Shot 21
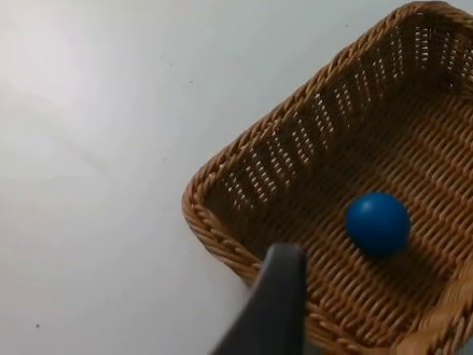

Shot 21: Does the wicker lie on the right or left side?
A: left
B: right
B
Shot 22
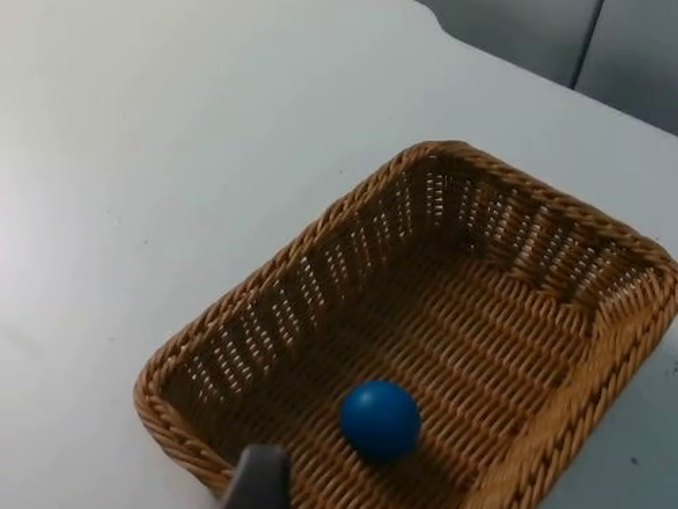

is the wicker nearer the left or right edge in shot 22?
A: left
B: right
B
